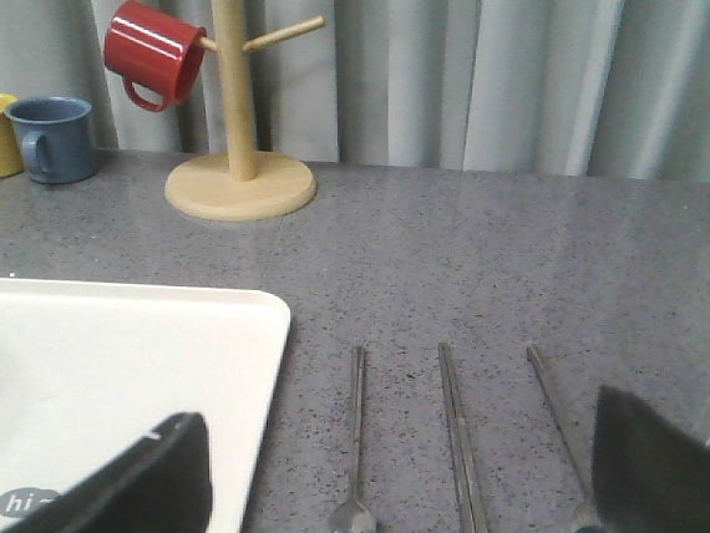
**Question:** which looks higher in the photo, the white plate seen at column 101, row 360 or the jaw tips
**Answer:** the white plate seen at column 101, row 360

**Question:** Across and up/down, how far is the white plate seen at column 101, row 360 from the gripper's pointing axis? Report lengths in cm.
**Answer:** left: 19.9 centimeters, then down: 11.9 centimeters

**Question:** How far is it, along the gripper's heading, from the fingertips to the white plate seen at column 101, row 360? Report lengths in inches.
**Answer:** 10.5 inches

